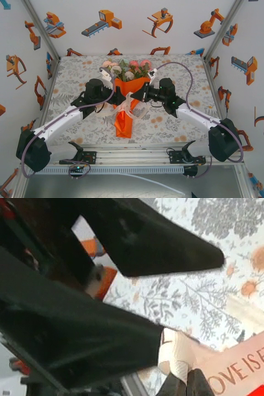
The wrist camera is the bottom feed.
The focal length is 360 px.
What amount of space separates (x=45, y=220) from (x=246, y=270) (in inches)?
11.11

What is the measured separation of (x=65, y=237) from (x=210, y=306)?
27.6 cm

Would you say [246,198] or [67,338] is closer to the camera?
[67,338]

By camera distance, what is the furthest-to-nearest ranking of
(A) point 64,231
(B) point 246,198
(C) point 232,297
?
(B) point 246,198 → (C) point 232,297 → (A) point 64,231

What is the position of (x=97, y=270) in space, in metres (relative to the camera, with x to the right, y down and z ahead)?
(-0.022, -0.017, 0.255)

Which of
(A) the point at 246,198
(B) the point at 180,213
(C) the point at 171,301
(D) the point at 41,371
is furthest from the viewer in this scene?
(B) the point at 180,213

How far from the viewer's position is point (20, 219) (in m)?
0.199

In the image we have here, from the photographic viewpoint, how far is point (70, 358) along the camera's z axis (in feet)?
0.618

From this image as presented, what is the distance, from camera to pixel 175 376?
12.7 cm

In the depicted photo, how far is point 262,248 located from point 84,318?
309mm

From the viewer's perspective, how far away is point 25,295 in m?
0.161

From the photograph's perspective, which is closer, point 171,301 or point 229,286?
point 229,286

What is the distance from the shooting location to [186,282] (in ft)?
1.709

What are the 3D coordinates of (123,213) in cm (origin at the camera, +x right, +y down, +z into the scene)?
(-0.4, -4.9, 22.0)

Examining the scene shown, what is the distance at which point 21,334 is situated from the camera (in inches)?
6.99

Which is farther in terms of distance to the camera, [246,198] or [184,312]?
[184,312]

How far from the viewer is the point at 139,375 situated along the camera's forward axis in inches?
21.77

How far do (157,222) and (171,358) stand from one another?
103 mm

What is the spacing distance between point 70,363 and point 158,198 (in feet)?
1.741

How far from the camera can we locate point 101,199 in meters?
0.219

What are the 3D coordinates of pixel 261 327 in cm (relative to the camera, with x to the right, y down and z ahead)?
(14.0, 3.3, 37.5)

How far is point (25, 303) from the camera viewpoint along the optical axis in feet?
0.525

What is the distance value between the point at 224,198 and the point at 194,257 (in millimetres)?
318
